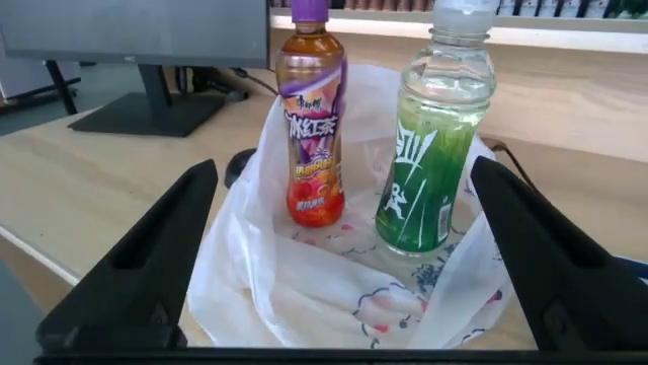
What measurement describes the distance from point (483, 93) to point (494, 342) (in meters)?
0.189

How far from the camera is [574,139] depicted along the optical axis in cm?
50.4

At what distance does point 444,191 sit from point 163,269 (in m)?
0.251

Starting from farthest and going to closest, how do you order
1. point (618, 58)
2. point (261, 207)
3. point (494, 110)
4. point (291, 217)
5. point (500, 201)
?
1. point (494, 110)
2. point (618, 58)
3. point (291, 217)
4. point (261, 207)
5. point (500, 201)

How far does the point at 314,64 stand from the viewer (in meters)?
0.272

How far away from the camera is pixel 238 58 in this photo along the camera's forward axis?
0.552 meters

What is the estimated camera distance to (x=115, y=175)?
0.468 metres

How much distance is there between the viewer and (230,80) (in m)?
0.747

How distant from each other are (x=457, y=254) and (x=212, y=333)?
0.216m

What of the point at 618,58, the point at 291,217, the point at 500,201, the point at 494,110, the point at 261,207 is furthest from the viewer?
the point at 494,110

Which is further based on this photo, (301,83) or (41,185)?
(41,185)

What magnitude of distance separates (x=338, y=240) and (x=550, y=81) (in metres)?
0.401

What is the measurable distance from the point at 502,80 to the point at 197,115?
1.706ft

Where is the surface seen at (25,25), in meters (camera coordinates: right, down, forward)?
(-0.521, -0.271, 0.575)

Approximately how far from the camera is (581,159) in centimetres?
48.4

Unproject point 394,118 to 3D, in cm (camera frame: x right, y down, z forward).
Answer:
(8.4, -7.6, 39.9)

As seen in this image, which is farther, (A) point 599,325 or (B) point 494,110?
(B) point 494,110

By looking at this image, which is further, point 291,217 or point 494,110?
point 494,110

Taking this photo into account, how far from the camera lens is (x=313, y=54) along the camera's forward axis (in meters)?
0.273

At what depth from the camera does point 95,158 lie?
51.0 cm

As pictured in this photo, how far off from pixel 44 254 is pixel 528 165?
0.600 meters

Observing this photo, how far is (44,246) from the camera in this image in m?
0.345

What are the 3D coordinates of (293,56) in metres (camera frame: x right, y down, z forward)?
(-0.026, -0.105, 0.277)
